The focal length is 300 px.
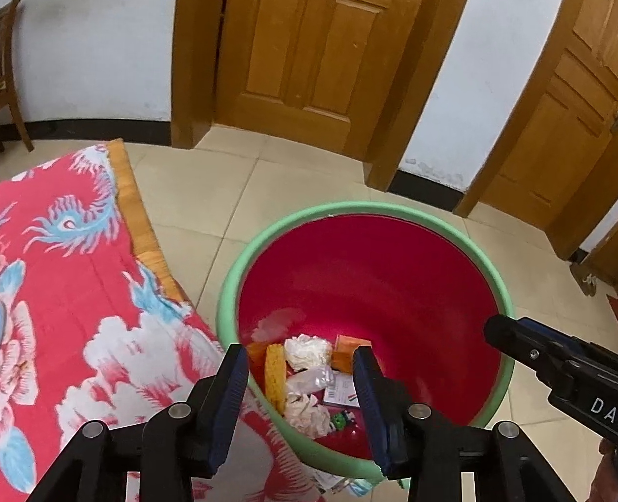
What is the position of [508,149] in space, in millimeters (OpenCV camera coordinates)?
(862, -458, 1064)

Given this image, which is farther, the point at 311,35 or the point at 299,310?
the point at 311,35

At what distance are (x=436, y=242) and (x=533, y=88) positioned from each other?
3.756 feet

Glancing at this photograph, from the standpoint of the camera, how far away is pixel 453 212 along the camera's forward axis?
1.336 meters

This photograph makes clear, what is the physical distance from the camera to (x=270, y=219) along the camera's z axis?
1.041m

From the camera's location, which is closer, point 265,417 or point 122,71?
point 265,417

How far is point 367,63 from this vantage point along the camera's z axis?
3.614 feet

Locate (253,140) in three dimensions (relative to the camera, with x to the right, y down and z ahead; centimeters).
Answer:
(-26.2, -52.9, 136.8)

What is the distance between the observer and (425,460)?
0.054 metres

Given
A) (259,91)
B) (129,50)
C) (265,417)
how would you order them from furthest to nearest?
1. (259,91)
2. (129,50)
3. (265,417)

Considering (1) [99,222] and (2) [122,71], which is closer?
(1) [99,222]

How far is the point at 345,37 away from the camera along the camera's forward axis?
3.394 feet

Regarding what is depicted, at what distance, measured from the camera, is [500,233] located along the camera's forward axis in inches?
54.03

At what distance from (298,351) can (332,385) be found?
2.72 inches

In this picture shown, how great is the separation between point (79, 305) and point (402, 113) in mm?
1168

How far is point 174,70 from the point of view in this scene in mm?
957

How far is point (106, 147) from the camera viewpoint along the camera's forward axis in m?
0.257

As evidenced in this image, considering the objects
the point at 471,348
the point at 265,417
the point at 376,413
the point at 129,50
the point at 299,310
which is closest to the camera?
the point at 376,413

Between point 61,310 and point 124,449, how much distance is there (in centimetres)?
13.5

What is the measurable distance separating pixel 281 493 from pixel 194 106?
1.351 metres

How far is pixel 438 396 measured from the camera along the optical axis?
29.4 cm

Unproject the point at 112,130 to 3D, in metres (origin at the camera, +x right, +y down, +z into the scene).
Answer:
(-0.934, -0.602, 1.157)

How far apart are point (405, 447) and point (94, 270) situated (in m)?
0.199
